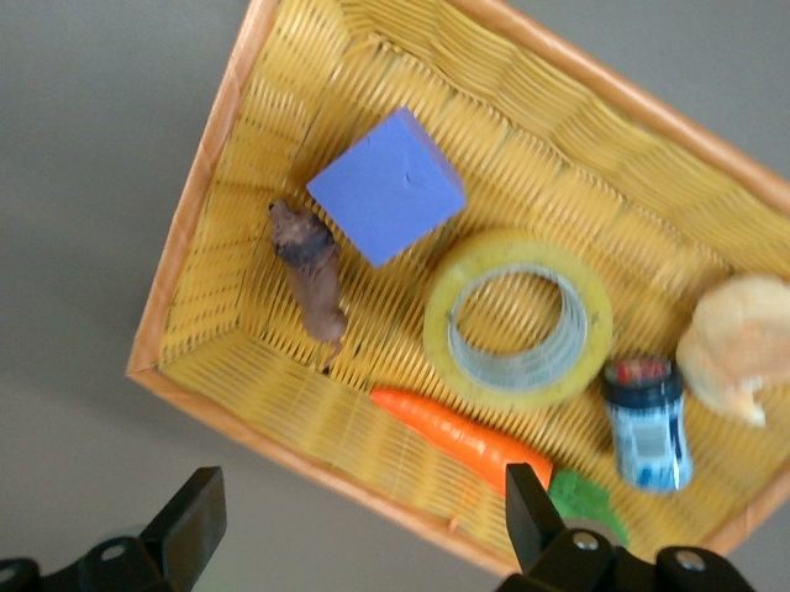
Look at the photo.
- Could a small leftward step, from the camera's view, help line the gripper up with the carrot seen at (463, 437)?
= no
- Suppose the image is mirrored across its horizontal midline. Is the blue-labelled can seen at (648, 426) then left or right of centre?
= right
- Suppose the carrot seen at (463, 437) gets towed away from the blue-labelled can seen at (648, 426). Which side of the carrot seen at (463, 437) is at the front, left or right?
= left
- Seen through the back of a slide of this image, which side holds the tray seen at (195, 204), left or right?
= right
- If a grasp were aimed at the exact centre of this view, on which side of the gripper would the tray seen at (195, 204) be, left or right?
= left
